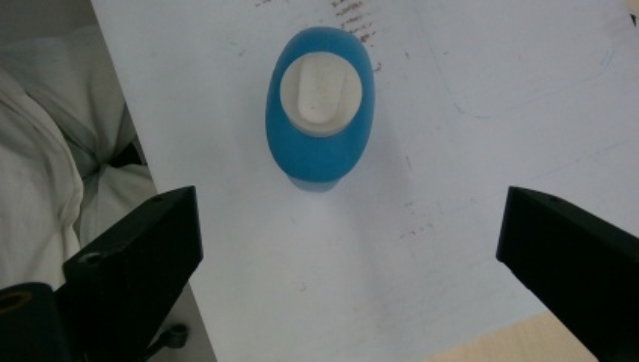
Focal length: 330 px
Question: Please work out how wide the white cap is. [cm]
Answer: Approximately 3.1 cm.

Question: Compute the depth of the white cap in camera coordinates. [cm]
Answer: Approximately 12.0 cm.

